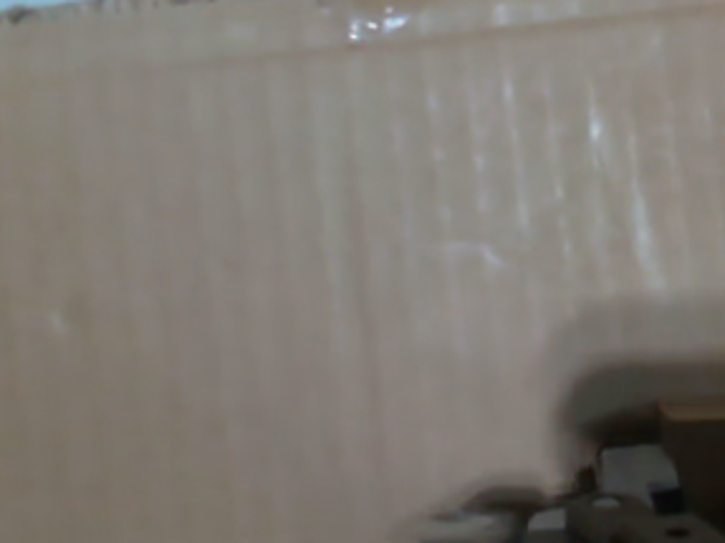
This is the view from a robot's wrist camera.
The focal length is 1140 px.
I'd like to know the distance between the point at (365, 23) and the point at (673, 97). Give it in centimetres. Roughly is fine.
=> That's roughly 6 cm.
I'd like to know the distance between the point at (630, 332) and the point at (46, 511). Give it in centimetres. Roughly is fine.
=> That's roughly 12 cm.
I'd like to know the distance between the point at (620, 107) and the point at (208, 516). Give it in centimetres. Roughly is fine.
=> That's roughly 12 cm.
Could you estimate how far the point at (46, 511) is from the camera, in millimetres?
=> Looks like 244 mm.
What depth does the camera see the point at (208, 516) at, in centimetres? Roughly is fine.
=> Somewhere near 24 cm.
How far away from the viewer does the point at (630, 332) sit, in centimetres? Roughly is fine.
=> About 23 cm from the camera.
